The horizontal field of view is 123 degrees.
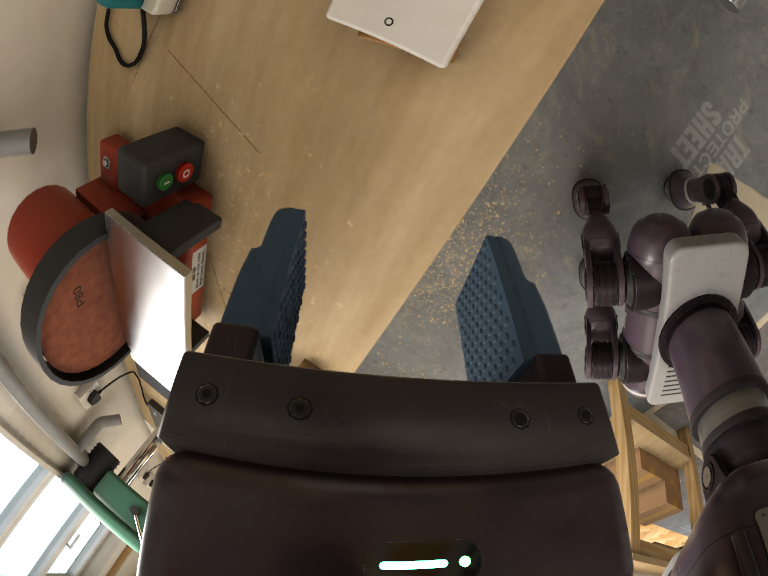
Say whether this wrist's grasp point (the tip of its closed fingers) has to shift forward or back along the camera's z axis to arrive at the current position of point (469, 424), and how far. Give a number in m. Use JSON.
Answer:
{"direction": "back", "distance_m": 0.068}

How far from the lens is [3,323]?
0.431m

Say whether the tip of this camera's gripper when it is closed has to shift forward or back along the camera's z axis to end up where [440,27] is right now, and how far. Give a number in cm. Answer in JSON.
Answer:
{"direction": "forward", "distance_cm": 3.4}

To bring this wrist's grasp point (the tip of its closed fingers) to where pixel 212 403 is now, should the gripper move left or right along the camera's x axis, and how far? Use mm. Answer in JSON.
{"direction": "left", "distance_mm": 33}

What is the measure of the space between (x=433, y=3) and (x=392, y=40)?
0.112 feet

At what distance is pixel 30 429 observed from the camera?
584 millimetres

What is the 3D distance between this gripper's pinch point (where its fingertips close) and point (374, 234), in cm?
24.9

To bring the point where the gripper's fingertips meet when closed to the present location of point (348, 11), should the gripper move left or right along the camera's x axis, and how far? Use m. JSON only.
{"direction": "left", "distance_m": 0.024}

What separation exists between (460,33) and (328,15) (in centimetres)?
8.5

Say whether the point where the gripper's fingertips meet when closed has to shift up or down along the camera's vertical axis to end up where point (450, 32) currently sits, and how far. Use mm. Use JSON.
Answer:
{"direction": "up", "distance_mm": 136}

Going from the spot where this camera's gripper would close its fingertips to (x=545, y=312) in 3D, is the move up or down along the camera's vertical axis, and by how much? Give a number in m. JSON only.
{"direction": "down", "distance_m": 0.017}

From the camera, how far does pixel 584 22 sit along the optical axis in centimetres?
19.6

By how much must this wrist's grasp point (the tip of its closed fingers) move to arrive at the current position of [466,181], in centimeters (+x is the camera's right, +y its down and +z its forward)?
(7.3, -8.8, 18.0)

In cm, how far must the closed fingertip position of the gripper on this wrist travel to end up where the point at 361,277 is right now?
28.4

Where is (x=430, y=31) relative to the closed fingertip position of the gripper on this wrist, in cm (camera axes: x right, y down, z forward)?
(2.5, -13.8, 3.7)

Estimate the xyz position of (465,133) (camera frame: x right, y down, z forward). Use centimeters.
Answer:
(7.1, -13.5, 28.6)

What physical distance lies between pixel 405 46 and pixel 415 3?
1.12 inches

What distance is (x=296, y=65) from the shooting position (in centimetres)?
29.6

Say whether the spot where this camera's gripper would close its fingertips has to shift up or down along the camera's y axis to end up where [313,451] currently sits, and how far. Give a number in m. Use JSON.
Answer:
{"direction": "down", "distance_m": 0.037}

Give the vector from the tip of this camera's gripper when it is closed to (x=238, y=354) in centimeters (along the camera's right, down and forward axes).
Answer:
(-3.3, 2.4, -6.0)
